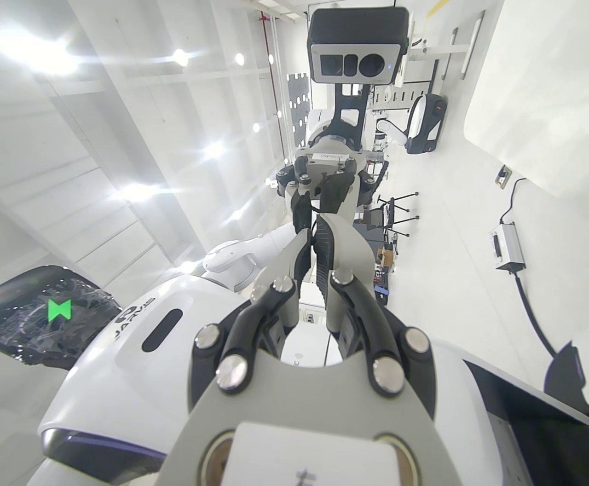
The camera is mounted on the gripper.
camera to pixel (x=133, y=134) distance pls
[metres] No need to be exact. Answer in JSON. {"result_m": 3.3}
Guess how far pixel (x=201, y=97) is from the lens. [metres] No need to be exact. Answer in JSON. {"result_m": 4.2}
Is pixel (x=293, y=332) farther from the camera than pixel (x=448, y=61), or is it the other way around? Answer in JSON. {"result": "pixel (x=448, y=61)"}
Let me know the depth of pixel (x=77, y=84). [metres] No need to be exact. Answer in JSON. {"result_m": 2.8}
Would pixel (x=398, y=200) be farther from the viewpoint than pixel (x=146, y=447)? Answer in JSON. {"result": true}
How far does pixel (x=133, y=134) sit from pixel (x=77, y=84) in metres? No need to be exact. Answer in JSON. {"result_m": 0.8}
